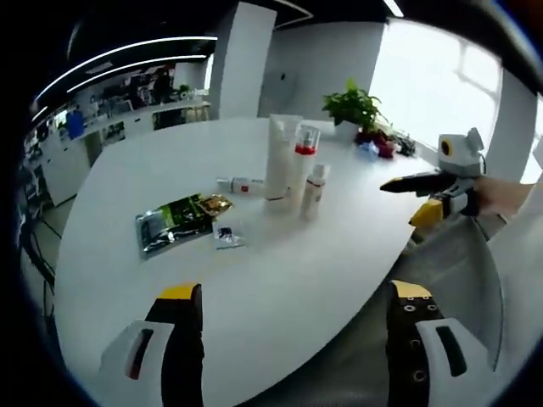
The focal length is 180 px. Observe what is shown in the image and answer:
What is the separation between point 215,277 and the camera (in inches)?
8.68

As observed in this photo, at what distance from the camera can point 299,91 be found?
8.310 ft

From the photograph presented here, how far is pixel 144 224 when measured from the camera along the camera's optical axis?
256 millimetres

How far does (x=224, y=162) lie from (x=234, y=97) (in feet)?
7.927

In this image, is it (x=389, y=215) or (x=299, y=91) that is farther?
(x=299, y=91)

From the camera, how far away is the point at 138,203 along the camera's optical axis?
29.4 centimetres

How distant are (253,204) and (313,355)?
0.292 meters

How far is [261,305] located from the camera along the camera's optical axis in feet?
0.665

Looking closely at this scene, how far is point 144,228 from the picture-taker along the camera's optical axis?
0.249m

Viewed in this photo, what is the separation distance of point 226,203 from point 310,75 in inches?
113.78

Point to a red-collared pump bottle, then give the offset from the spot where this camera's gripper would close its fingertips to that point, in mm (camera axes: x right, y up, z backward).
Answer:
(303,161), offset (28, 136, -193)

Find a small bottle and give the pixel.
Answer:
[315, 190]

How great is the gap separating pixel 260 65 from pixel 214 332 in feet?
10.110

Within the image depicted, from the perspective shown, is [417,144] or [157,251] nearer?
[157,251]

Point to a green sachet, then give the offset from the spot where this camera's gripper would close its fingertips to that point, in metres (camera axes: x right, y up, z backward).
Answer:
[174,222], offset (-0.206, 0.026, -0.153)

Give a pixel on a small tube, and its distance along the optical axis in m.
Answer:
(239,184), 0.374 m

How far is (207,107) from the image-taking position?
1.998 meters

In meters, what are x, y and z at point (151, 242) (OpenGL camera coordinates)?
(-0.230, -0.056, -0.231)

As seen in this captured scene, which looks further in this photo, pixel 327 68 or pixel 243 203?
pixel 327 68

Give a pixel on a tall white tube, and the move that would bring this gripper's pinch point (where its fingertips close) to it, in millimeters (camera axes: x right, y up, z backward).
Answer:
[281,157], offset (-10, 135, -161)

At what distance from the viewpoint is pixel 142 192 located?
12.81 inches

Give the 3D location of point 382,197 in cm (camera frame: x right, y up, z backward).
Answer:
(28.5, 3.6, -49.8)

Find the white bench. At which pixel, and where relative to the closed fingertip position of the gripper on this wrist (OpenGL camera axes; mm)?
(280, 271), offset (-10, -40, -126)
